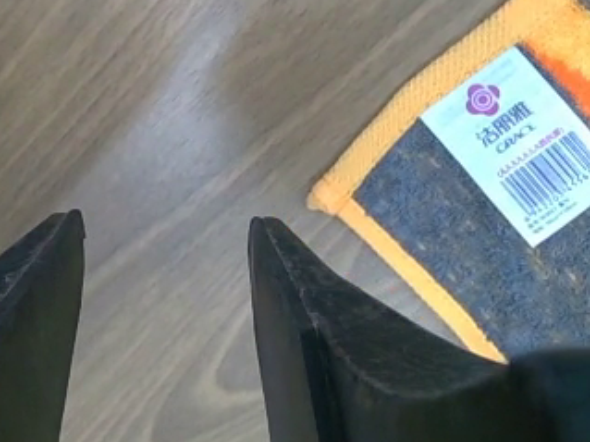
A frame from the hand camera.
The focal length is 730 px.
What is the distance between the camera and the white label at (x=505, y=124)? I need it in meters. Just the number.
0.196
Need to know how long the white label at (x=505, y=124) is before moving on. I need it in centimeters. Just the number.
4.7
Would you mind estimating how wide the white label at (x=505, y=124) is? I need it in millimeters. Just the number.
31
